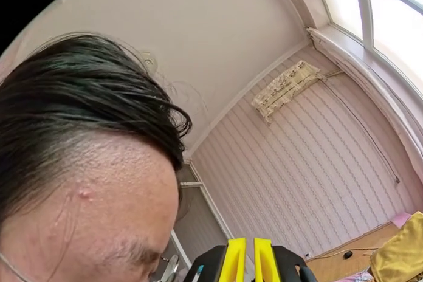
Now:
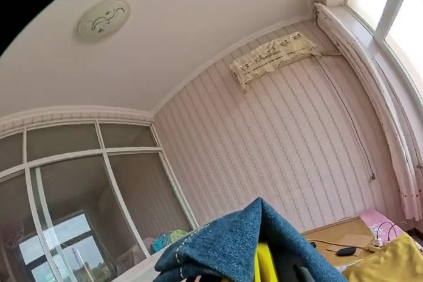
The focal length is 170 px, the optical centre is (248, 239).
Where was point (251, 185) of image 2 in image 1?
[287, 206]
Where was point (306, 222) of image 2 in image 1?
[342, 235]
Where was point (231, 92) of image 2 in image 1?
[257, 126]
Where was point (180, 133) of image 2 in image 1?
[218, 168]
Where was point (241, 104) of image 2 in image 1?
[268, 136]
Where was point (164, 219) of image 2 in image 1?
[210, 244]
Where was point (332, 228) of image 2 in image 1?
[367, 236]
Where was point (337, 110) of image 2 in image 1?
[351, 125]
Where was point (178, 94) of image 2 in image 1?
[212, 134]
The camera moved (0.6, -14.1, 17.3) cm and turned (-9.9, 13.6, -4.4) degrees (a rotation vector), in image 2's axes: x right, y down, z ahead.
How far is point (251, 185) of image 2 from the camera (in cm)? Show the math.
In image 1: (287, 206)
Lens distortion: small
With the camera's turn undone = (287, 206) rotated by (9.9, -13.6, 4.4) degrees = (250, 177)
Shift in y = 177 - 185 = -8 px, too small to triangulate
Depth by eye ≈ 207.5 cm
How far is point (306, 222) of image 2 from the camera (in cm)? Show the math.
In image 1: (342, 235)
Lens distortion: too large to triangulate
Depth by eye ≈ 205.1 cm
